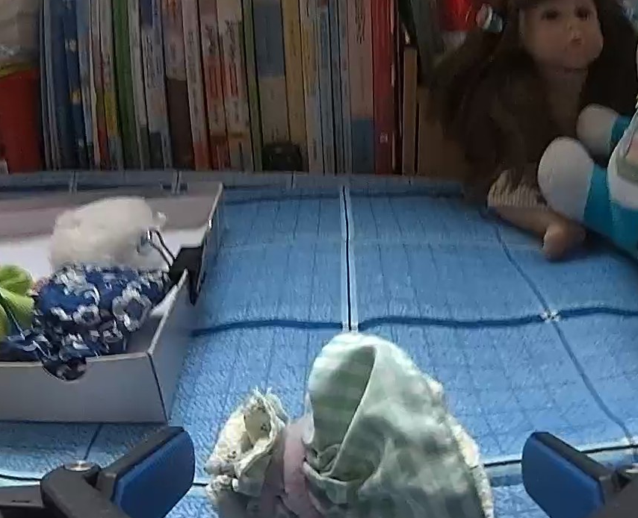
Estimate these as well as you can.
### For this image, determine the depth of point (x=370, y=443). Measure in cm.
12.8 cm

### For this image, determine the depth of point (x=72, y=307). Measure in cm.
24.8 cm

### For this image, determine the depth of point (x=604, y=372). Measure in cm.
23.5 cm

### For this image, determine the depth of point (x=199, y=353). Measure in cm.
26.6 cm

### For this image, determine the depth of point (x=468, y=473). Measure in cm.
12.5 cm

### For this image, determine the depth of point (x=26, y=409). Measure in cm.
21.6 cm

